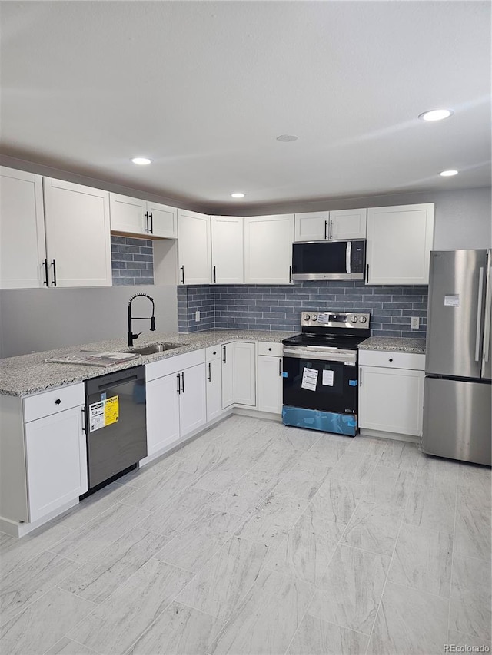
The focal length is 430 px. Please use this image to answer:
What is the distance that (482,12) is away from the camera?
1.42 metres

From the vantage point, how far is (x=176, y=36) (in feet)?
5.07

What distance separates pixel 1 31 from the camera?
1.52 metres

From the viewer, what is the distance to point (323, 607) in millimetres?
1979

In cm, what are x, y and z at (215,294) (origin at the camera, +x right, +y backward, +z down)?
(-38, -539, -41)

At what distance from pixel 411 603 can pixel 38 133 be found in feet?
10.4

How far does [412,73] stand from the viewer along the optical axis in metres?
1.81

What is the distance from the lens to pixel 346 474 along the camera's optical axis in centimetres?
332

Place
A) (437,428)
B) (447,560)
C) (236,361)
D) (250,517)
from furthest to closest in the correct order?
1. (236,361)
2. (437,428)
3. (250,517)
4. (447,560)

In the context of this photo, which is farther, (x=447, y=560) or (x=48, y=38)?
(x=447, y=560)

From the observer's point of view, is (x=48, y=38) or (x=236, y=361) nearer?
(x=48, y=38)

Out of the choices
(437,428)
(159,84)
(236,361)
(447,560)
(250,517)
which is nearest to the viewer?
(159,84)

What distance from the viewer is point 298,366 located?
4.32 meters

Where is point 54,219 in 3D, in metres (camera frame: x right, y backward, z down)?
(-1.33, -3.01, -0.75)

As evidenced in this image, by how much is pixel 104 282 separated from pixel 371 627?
9.28ft

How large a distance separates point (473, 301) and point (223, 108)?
2.40 meters

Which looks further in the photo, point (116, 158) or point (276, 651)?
point (116, 158)

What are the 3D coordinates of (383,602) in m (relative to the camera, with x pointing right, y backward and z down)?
(0.64, -2.01, 1.28)

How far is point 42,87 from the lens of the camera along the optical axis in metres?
1.94

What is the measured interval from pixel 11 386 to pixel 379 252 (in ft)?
10.9

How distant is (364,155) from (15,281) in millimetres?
2460

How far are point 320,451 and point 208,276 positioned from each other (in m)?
2.14

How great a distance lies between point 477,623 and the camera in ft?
6.20
